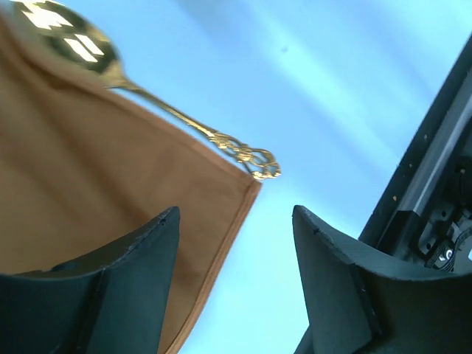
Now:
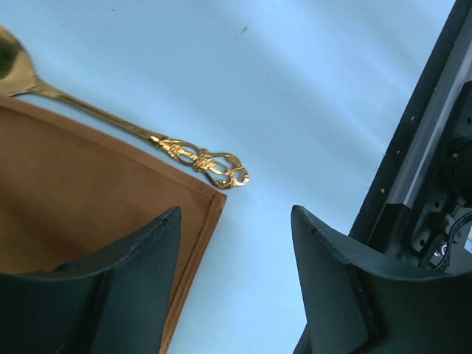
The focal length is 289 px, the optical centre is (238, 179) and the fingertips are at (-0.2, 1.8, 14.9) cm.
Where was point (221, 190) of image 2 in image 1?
[257, 179]
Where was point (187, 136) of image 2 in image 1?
[235, 132]
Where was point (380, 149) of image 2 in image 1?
[394, 161]
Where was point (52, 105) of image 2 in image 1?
[132, 97]
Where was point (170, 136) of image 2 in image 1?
[220, 130]
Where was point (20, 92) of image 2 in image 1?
[111, 86]
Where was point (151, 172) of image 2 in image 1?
[202, 159]
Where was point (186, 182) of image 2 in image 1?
[229, 170]
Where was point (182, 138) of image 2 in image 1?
[229, 133]
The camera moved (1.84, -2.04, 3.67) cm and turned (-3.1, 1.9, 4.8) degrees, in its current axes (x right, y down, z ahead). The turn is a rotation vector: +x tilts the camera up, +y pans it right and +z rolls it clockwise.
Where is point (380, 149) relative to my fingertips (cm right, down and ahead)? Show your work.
Same point in image 1: (394, 161)
Lens distortion: small
With the camera's turn undone = (394, 161) rotated by (3.1, -1.9, -4.8) degrees = (380, 133)
Parallax in y = 133 - 149 = -16 px
Pixels from centre = 133 - 179 = -46 px
Depth = (focal length * move down - pixels from centre * move ahead) / parallax = (289 * (-2.04) - (-46) * 3.67) / (-16) = (-589.56 - (-168.82)) / (-16) = -420.74 / (-16) = 26.3 cm
Right of the camera ~ 13.1 cm
Down from the camera ~ -2.8 cm
From the fingertips = (right, down, depth) - fingertips = (13.1, -2.8, 26.3) - (-0.2, 1.8, 14.9) = (13.3, -4.6, 11.4) cm
Between the fingers? no
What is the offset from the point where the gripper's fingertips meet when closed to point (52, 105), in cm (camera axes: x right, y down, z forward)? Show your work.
Same point in image 1: (132, 97)
Lens distortion: small
With the camera's turn undone = (132, 97) rotated by (3.1, -1.9, -4.8) degrees = (112, 89)
Parallax in x = 112 - 52 = 60 px
Pixels from centre = 112 - 238 = -126 px
Depth = (focal length * move right - pixels from centre * move ahead) / parallax = (289 * 1.84 - (-126) * 3.67) / 60 = (531.76 - (-462.42)) / 60 = 994.18 / 60 = 16.6 cm
Right of the camera = (x - centre x) * depth / focal length = (52 - 238) * 16.6 / 289 = -10.7 cm
Down from the camera = (y - centre y) * depth / focal length = (105 - 179) * 16.6 / 289 = -4.3 cm
From the fingertips = (right, down, depth) - fingertips = (-10.7, -4.3, 16.6) - (-0.2, 1.8, 14.9) = (-10.5, -6.1, 1.7) cm
Between the fingers? no
